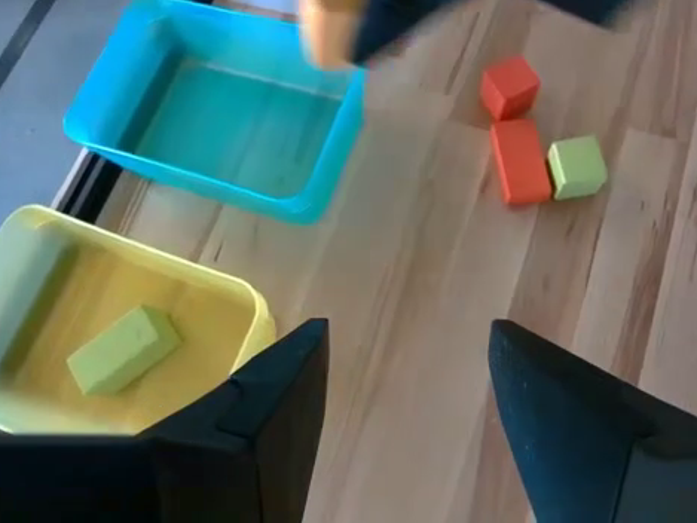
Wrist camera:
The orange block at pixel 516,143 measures 0.033 m across.
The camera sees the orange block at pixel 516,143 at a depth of 0.339 m.
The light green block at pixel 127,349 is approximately 0.038 m in width.
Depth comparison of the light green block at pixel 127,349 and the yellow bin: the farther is the yellow bin.
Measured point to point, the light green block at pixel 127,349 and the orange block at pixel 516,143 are 0.297 m apart.
